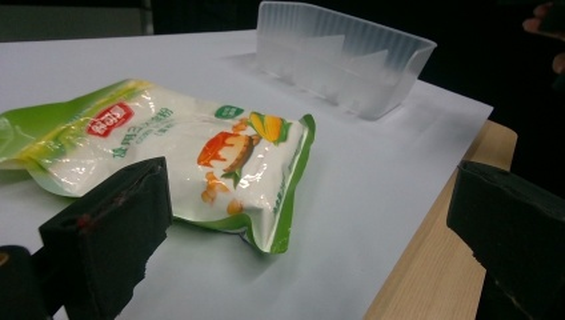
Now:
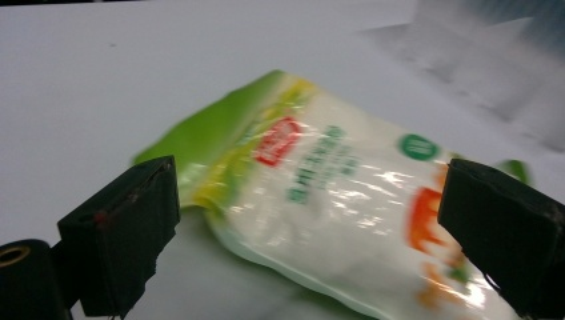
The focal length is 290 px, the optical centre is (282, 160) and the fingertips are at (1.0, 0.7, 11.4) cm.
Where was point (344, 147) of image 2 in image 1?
[168, 119]
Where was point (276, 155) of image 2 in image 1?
[106, 129]
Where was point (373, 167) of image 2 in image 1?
[187, 126]
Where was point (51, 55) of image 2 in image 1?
out of view
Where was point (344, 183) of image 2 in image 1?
[158, 138]
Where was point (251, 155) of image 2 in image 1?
[80, 129]
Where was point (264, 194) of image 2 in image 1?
[90, 154]
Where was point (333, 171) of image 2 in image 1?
[151, 132]
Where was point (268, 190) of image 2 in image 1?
[94, 151]
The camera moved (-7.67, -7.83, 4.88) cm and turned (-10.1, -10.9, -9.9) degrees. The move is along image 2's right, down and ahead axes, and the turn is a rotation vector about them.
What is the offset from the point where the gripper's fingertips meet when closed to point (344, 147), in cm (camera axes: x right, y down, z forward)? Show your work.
Same point in image 1: (168, 119)
Lens distortion: small
With the camera's turn undone = (168, 119) rotated by (10.1, 10.9, 9.9) degrees = (237, 54)
Shift in x = 237 - 344 = -107 px
Pixels from centre = 237 - 282 = -45 px
Depth = (focal length · move right - pixels from centre · move ahead) / shift = (290 · (-7.67) - (-45) · 4.88) / (-107) = (-2224.3 - (-219.6)) / (-107) = -2004.7 / (-107) = 18.7 cm
Right of the camera = (x - centre x) · depth / focal length = (344 - 282) · 18.7 / 290 = 4.0 cm
Down from the camera = (y - centre y) · depth / focal length = (147 - 160) · 18.7 / 290 = -0.8 cm
Offset = (right, down, depth) - fingertips = (4.0, -0.8, 18.7) - (1.0, 0.7, 11.4) = (3.0, -1.5, 7.3) cm
Between the fingers? no
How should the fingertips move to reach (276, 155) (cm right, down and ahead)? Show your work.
Same point in image 1: (106, 129)
Lens distortion: small
With the camera's turn undone = (106, 129) rotated by (10.1, 10.9, 9.9) degrees = (180, 57)
Shift in y = 57 - 155 = -98 px
Pixels from centre = 57 - 160 = -103 px
Depth = (focal length · move down - pixels from centre · move ahead) / shift = (290 · (-7.83) - (-103) · 4.88) / (-98) = (-2270.7 - (-502.64)) / (-98) = -1768.06 / (-98) = 18.0 cm
Right of the camera = (x - centre x) · depth / focal length = (276 - 282) · 18.0 / 290 = -0.4 cm
Down from the camera = (y - centre y) · depth / focal length = (155 - 160) · 18.0 / 290 = -0.3 cm
Offset = (right, down, depth) - fingertips = (-0.4, -0.3, 18.0) - (1.0, 0.7, 11.4) = (-1.4, -1.0, 6.6) cm
Between the fingers? no
